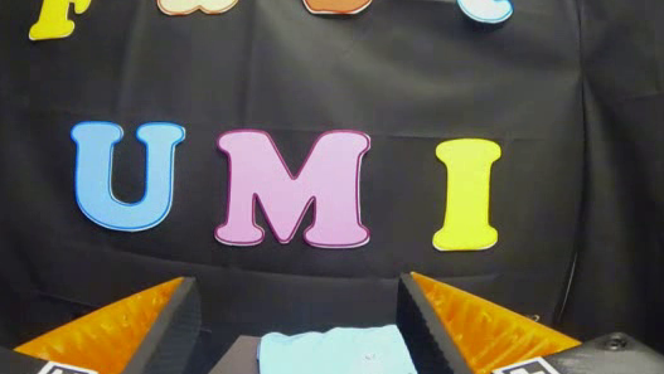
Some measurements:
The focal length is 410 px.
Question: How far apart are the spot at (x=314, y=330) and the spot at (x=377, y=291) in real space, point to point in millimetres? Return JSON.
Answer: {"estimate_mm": 174}

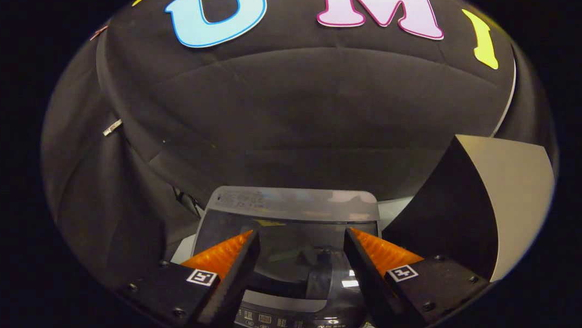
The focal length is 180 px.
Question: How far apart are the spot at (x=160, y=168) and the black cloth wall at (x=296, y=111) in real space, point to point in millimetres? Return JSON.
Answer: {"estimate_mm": 692}

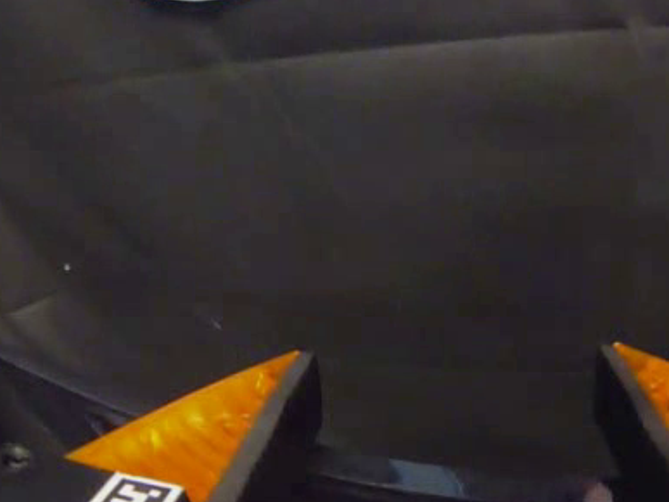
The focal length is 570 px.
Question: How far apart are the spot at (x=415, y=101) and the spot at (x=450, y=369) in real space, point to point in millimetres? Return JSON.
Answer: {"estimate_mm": 293}

